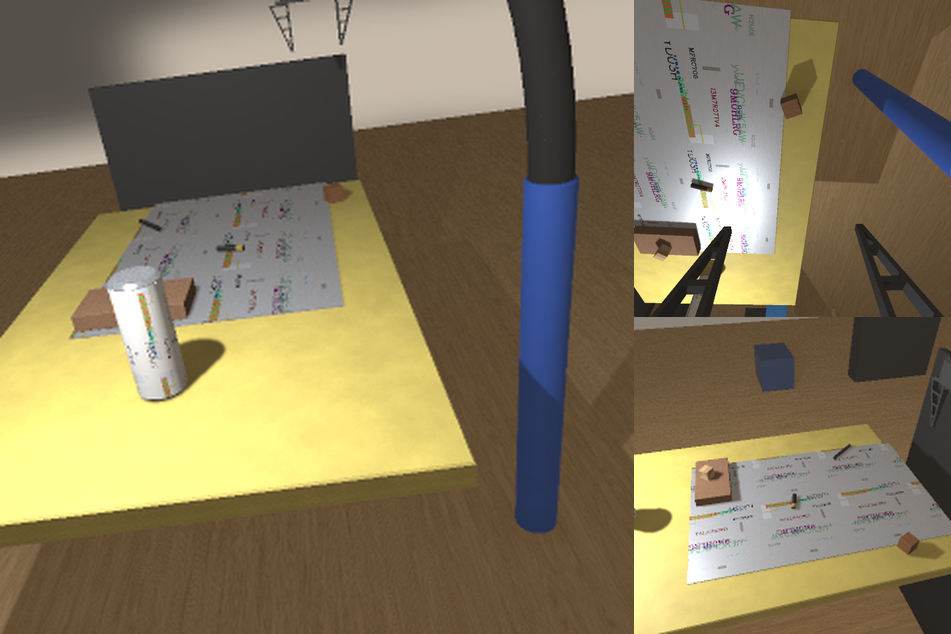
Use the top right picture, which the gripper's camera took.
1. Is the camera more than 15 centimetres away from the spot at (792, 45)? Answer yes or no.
Yes
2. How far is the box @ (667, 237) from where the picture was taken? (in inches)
20.2 inches from the camera.
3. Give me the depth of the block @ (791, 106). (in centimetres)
33.3 centimetres or so.
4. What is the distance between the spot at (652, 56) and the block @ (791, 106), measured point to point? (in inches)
Looks like 8.8 inches.
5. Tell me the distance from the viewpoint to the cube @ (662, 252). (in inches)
Its depth is about 20.2 inches.
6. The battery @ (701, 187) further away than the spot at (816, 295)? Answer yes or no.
No
